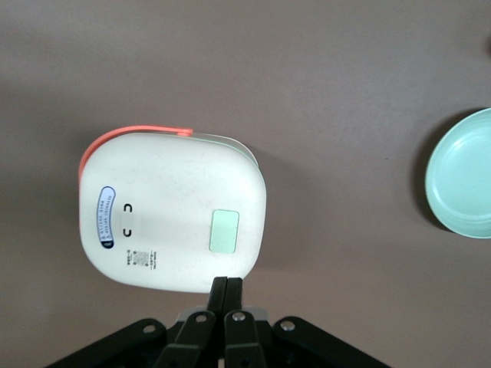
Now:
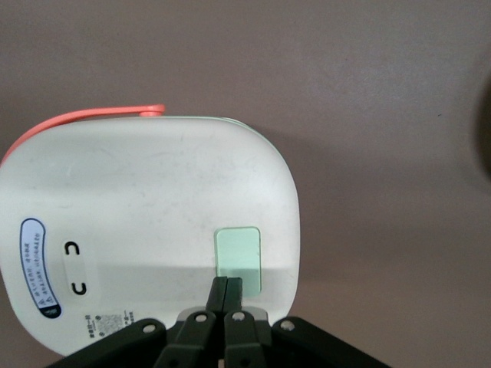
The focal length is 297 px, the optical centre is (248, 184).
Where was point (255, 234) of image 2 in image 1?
[236, 216]
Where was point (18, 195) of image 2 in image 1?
[104, 172]
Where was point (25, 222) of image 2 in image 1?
[104, 188]
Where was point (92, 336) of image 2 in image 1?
[128, 264]
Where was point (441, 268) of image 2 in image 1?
[376, 274]
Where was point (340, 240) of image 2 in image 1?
[302, 240]
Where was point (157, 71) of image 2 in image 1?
[187, 96]
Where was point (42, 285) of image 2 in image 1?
[106, 227]
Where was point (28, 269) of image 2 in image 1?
[100, 216]
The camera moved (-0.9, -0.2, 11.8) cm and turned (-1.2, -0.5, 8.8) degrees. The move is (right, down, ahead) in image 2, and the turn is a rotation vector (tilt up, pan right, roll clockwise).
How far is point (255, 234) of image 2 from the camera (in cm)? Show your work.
In image 1: (236, 216)
Lens distortion: small
Without the rotation = (236, 216) rotated by (1.2, 0.5, -8.8) degrees = (243, 211)
Disparity in y = 211 − 234 = -23 px
Pixels from centre = 211 − 184 = 27 px
Depth = (focal length × move down − pixels from centre × move ahead) ÷ disparity = (297 × (-0.2) − 27 × 11.8) ÷ (-23) = (-59.4 − 318.6) ÷ (-23) = -378 ÷ (-23) = 16.4 cm
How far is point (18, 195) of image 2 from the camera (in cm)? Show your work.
In image 1: (104, 172)
Lens distortion: small
Without the rotation = (104, 172) rotated by (1.2, 0.5, -8.8) degrees = (107, 188)
Disparity in x = 107 − 18 = 89 px
Pixels from centre = 107 − 248 = -141 px
Depth = (focal length × move right − pixels from centre × move ahead) ÷ disparity = (297 × (-0.9) − (-141) × 11.8) ÷ 89 = (-267.3 − (-1663.8)) ÷ 89 = 1396.5 ÷ 89 = 15.7 cm
